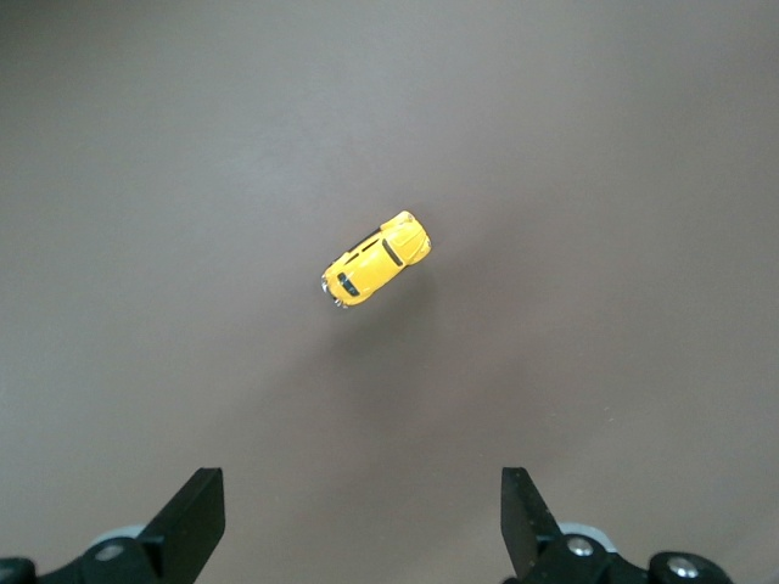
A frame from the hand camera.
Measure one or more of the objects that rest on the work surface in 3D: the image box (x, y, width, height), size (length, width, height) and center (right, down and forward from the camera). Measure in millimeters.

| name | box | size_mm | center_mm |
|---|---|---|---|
| yellow toy car | [321, 210, 110, 98] | [106, 45, 34] | [-13, -30, 447] |

